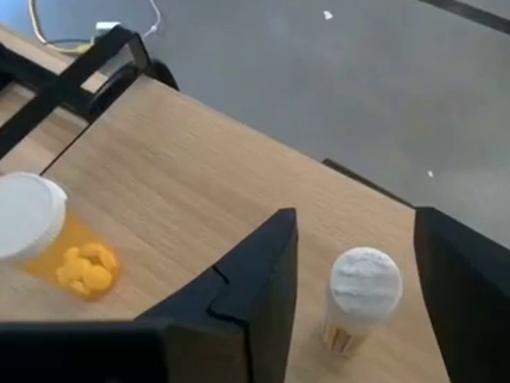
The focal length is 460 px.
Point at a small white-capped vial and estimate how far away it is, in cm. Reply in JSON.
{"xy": [363, 295], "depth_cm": 11.0}
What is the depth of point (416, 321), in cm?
17.4
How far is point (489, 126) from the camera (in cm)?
144.6
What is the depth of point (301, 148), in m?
1.369
